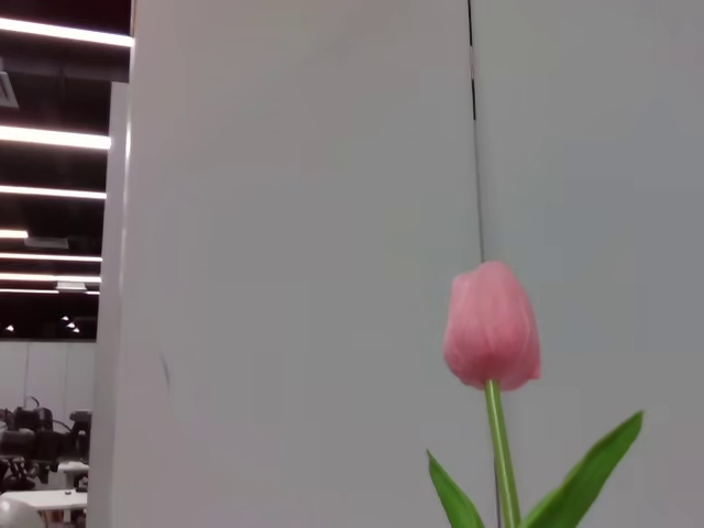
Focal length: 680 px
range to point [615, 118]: 832 mm
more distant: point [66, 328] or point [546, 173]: Point [66, 328]
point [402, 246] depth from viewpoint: 739 mm
